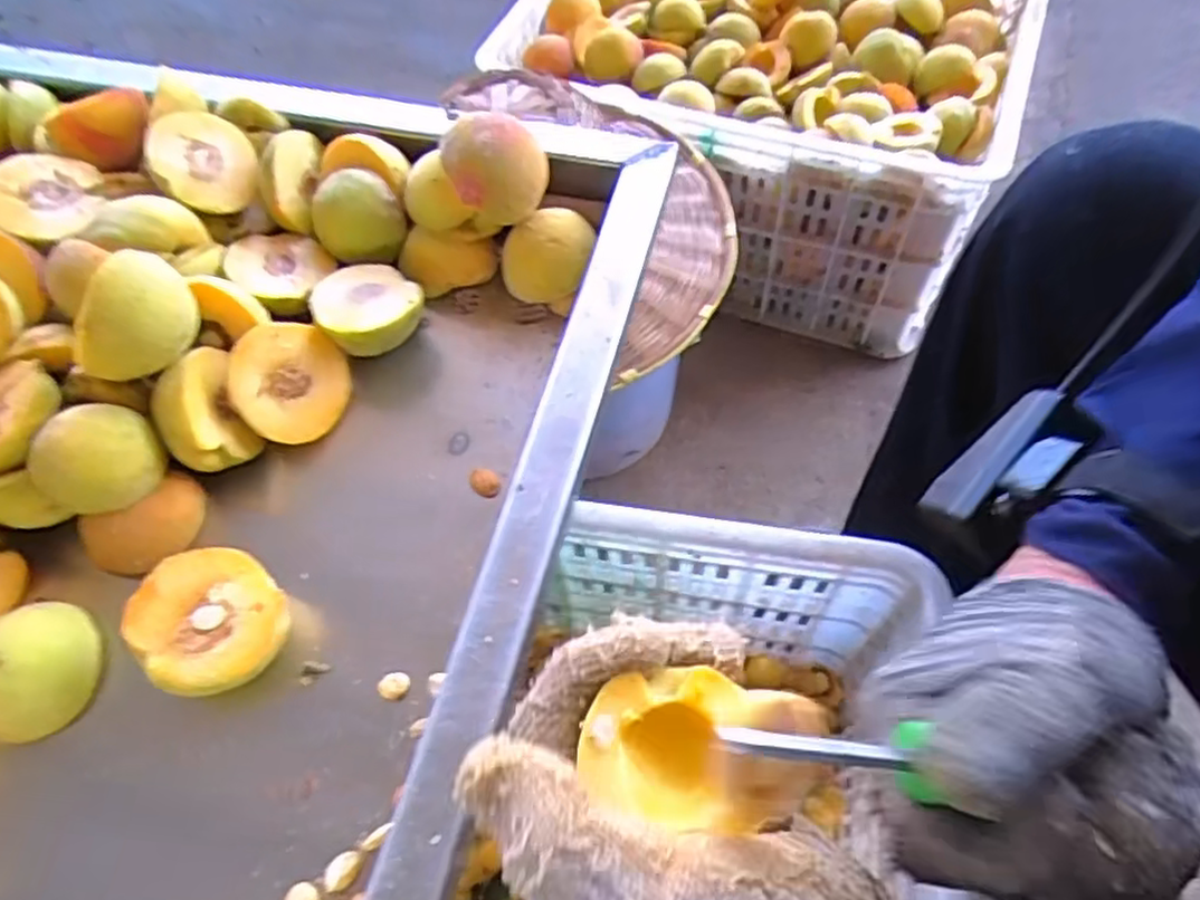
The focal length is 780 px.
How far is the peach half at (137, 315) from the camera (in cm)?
37.0
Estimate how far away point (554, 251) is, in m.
0.441
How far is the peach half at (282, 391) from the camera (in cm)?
41.8
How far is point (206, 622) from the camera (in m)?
0.344
